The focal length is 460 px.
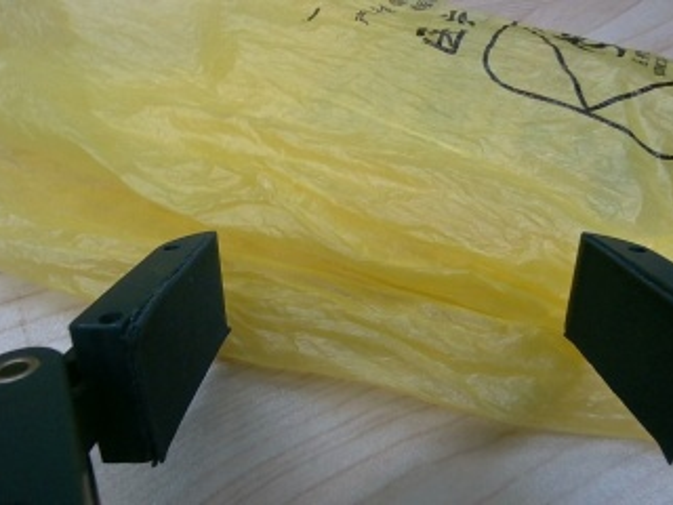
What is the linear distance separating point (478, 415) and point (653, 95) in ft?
0.301

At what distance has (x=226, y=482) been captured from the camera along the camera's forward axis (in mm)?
94

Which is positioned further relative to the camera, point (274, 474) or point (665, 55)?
point (665, 55)

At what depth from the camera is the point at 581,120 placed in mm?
96

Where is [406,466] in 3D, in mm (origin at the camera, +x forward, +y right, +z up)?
(95, 15, -45)

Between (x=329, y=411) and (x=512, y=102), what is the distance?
7.9 cm

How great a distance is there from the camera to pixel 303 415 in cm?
10.0

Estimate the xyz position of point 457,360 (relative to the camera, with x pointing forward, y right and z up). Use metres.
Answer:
(0.086, 0.023, -0.021)

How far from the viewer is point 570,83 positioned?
100 millimetres

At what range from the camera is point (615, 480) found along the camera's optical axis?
9.3cm

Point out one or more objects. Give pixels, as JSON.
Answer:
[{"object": "yellow bag", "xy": [356, 179]}]

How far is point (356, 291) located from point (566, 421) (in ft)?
0.156

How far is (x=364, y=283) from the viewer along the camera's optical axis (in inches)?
3.60

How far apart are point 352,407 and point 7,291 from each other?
0.080m

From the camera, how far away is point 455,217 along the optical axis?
0.290 feet

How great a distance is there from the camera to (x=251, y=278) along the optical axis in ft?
0.307

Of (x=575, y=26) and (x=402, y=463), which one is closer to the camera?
(x=402, y=463)

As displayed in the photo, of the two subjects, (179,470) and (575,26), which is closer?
(179,470)
